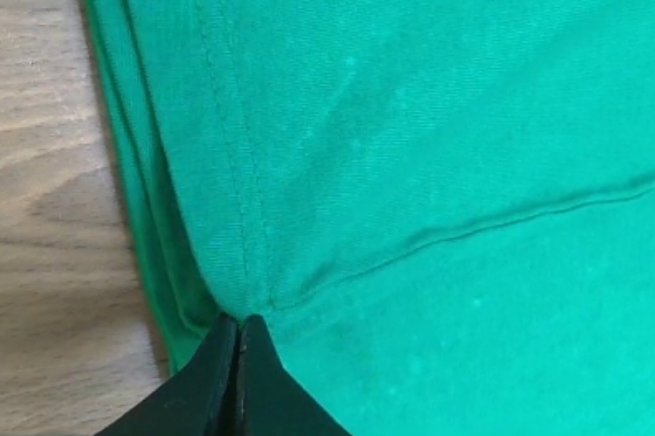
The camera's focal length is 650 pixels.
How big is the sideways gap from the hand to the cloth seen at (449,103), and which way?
Right 57 mm
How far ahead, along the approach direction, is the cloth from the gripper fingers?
64 mm
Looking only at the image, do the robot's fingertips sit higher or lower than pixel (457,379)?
Higher
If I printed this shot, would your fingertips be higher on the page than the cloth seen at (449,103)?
No
